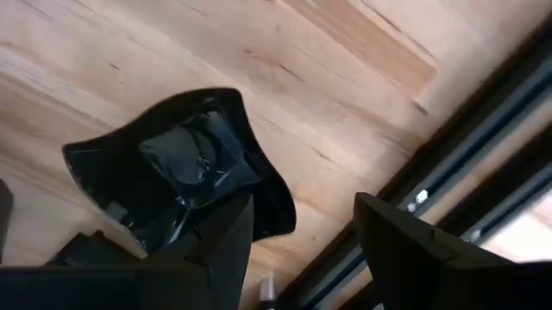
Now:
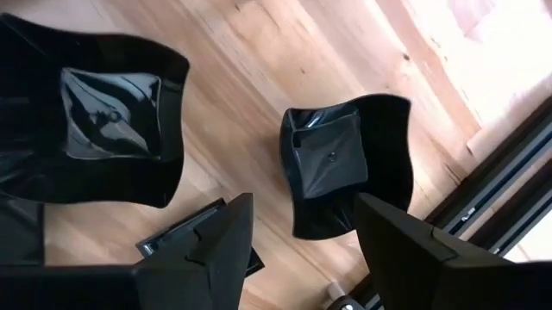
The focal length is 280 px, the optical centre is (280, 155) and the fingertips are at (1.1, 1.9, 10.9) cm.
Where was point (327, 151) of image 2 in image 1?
[193, 158]
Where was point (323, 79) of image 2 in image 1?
[148, 67]
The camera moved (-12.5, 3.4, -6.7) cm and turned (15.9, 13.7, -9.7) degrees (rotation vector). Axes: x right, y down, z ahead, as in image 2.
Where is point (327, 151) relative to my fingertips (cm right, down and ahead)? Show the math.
Same point in image 1: (193, 158)
Lens distortion: small
Without the rotation = (193, 158) rotated by (-15.9, -13.7, 9.7) degrees = (101, 219)
Shift in x = 101 − 327 = -226 px
Pixels from centre = 101 − 280 = -179 px
Depth = (focal length × move right − pixels from centre × move ahead) ÷ shift = (280 × (-12.5) − (-179) × (-6.7)) ÷ (-226) = (-3500 − 1199.3) ÷ (-226) = -4699.3 ÷ (-226) = 20.8 cm
Right of the camera = (x − centre x) × depth ÷ focal length = (327 − 280) × 20.8 ÷ 280 = 3.5 cm
Down from the camera = (y − centre y) × depth ÷ focal length = (151 − 155) × 20.8 ÷ 280 = -0.3 cm
From the fingertips = (right, down, depth) − fingertips = (3.5, -0.3, 20.8) − (1.1, 1.9, 10.9) = (2.4, -2.2, 9.9) cm
Between the fingers? no
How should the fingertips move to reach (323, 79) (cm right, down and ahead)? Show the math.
Same point in image 1: (148, 67)
Lens distortion: small
Without the rotation = (148, 67) rotated by (-15.9, -13.7, 9.7) degrees = (79, 112)
Shift in x = 79 − 323 = -244 px
Pixels from centre = 79 − 280 = -201 px
Depth = (focal length × move right − pixels from centre × move ahead) ÷ shift = (280 × (-12.5) − (-201) × (-6.7)) ÷ (-244) = (-3500 − 1346.7) ÷ (-244) = -4846.7 ÷ (-244) = 19.9 cm
Right of the camera = (x − centre x) × depth ÷ focal length = (323 − 280) × 19.9 ÷ 280 = 3.1 cm
Down from the camera = (y − centre y) × depth ÷ focal length = (79 − 155) × 19.9 ÷ 280 = -5.4 cm
From the fingertips = (right, down, depth) − fingertips = (3.1, -5.4, 19.9) − (1.1, 1.9, 10.9) = (2.0, -7.3, 9.0) cm
Between the fingers? no
